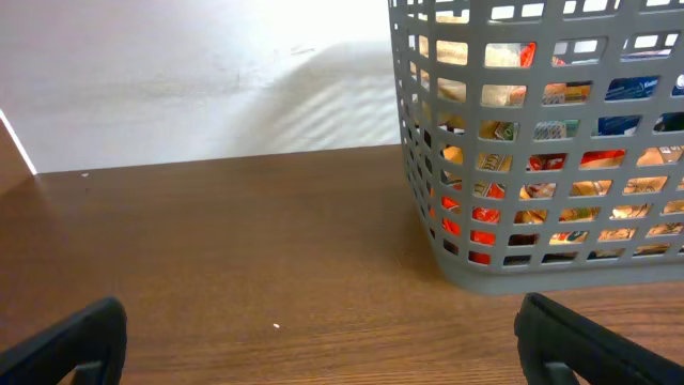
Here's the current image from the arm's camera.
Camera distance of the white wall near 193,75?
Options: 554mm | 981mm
554mm
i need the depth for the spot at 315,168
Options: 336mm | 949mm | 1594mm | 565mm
565mm
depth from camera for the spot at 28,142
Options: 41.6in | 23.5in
23.5in
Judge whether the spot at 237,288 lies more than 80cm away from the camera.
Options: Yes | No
No
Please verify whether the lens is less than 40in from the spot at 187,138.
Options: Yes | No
Yes
